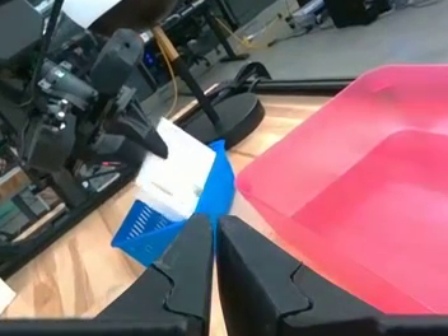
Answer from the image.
Operator: Which half of the picture would contain the part of the pink bin @ (428, 204), right or left, after a flip that keeps the left and right edges where they are?
Robot: right
Operator: If this photo were mirrored left to right, would the part of the pink bin @ (428, 204) end up on the left half?
Robot: yes
Operator: Which side of the blue basket @ (141, 242) would you tap to send it toward the middle of the picture, left or right?
Robot: left
